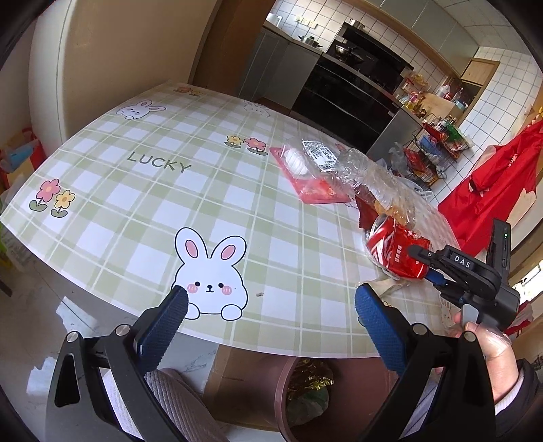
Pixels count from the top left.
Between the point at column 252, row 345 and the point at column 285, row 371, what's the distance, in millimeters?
It's about 138 millimeters.
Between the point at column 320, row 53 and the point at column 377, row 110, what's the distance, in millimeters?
It's about 781 millimeters.
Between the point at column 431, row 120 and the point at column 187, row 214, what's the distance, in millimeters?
It's about 2176 millimeters.
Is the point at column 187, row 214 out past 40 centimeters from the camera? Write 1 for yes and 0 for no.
0
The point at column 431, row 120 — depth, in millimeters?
Its depth is about 1320 millimeters.
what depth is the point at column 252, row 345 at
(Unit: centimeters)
15.9 centimeters.
